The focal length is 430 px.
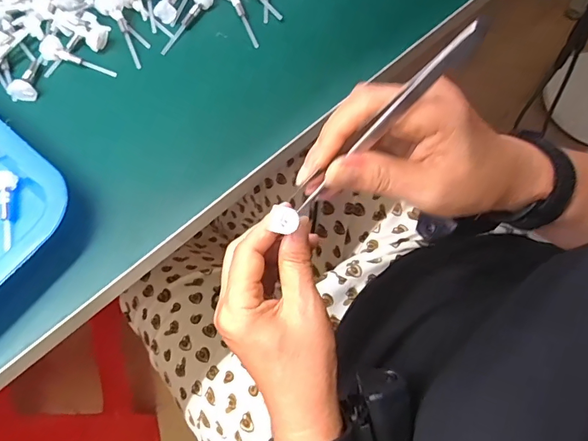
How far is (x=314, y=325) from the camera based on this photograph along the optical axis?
0.832 ft

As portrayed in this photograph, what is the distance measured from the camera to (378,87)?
220mm

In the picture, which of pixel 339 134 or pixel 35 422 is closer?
pixel 339 134

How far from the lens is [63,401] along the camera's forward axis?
708 mm

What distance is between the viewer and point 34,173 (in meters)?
0.291

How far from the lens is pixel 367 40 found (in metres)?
0.350

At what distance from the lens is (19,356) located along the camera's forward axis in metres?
0.269

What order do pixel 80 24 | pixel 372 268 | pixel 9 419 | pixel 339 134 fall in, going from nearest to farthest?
pixel 339 134 < pixel 80 24 < pixel 372 268 < pixel 9 419

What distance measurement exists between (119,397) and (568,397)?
808 mm

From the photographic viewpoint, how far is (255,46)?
357 mm

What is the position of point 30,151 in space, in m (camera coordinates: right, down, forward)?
(-0.184, -0.048, 0.294)

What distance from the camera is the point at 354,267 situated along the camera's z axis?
1.588ft

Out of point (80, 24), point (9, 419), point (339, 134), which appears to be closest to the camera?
point (339, 134)

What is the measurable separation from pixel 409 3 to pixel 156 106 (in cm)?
23.3

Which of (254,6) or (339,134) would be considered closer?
(339,134)

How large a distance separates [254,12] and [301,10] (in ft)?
0.133

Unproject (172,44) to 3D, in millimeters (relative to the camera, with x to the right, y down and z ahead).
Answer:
(-105, -150, 364)

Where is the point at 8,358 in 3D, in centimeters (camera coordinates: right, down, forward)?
(-18.3, 8.8, 27.0)

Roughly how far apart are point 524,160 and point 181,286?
1.352 ft

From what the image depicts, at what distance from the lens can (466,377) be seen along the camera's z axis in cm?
29.5

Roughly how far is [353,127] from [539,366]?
0.187 meters

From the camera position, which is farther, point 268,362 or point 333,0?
point 333,0

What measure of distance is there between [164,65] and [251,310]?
0.752ft
